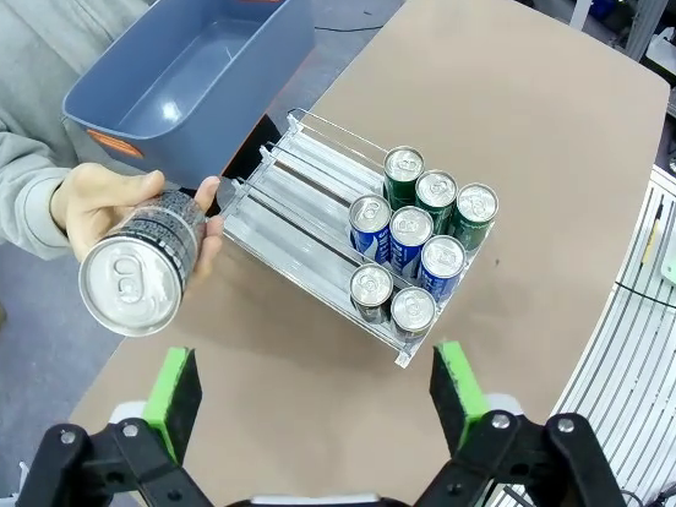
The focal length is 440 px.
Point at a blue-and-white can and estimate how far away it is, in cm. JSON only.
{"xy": [443, 256], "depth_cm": 48.9}
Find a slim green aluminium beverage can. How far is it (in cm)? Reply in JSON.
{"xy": [403, 164], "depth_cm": 54.7}
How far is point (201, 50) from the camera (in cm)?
58.5
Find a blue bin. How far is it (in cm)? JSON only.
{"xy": [174, 97], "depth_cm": 55.4}
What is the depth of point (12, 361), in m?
1.593
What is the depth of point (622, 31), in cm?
179.1
